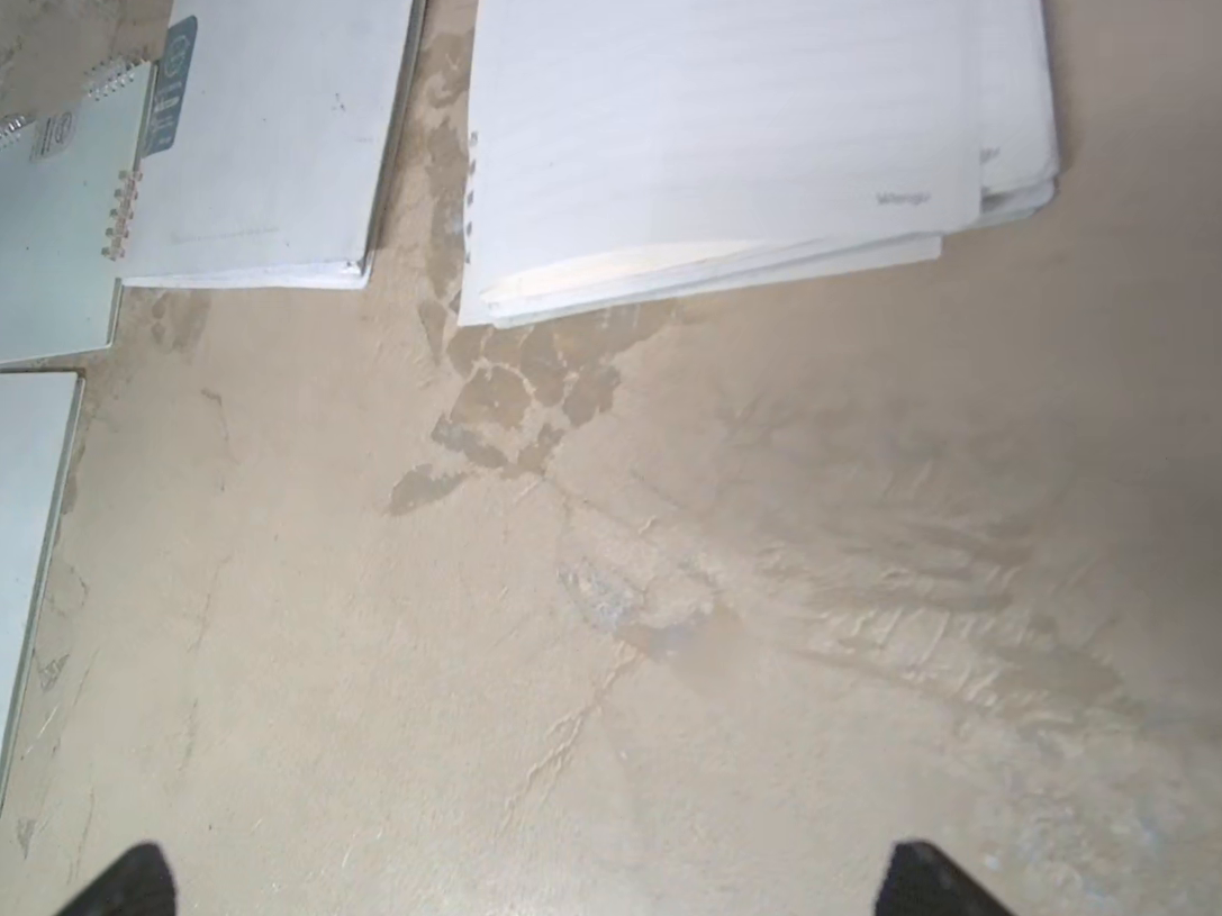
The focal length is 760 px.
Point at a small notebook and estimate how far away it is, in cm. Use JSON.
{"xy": [766, 98], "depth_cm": 20.5}
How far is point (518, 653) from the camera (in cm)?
22.6
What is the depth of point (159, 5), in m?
0.434
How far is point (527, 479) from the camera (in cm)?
23.4
